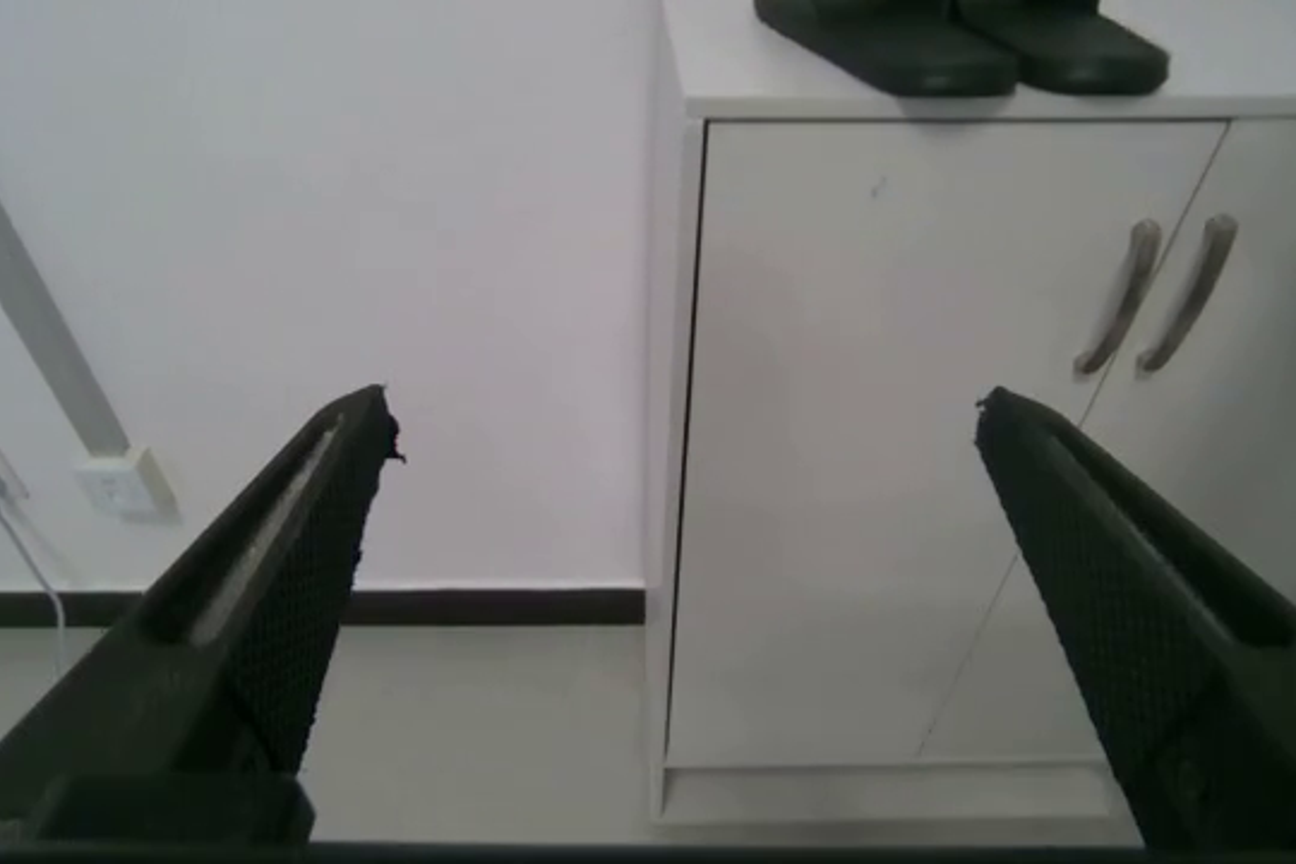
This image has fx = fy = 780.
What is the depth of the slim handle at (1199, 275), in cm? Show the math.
Actual size ≈ 8.6 cm
Edge pixels: (1152, 370), (1230, 216)
Size in the image = √((1230 - 1152)² + (370 - 216)²) = 173 px
Distance from the camera = focal length · actual size / size in the image = 780 · 8.6 / 173 = 38.8 cm
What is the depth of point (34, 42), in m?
0.547
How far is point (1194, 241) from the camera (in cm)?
38.1
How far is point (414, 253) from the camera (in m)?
0.652
